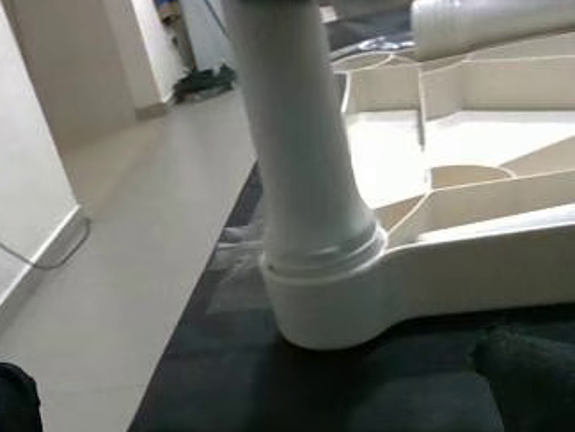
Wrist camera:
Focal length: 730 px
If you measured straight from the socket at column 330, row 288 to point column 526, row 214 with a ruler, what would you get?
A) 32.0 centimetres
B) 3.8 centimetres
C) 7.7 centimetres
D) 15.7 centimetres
C
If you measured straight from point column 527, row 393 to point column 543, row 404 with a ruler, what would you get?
0.5 centimetres.
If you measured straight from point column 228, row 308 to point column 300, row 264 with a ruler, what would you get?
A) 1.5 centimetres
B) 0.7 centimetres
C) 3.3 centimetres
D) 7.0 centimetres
D
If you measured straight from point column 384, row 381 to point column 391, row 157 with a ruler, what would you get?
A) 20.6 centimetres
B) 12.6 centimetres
A
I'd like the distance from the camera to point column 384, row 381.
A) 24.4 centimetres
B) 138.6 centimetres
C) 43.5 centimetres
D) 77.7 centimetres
A
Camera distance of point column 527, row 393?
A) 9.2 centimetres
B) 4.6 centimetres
A
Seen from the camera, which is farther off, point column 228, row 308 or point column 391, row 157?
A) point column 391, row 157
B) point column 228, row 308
A
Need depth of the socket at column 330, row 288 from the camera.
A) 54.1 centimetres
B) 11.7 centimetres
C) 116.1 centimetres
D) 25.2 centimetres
D
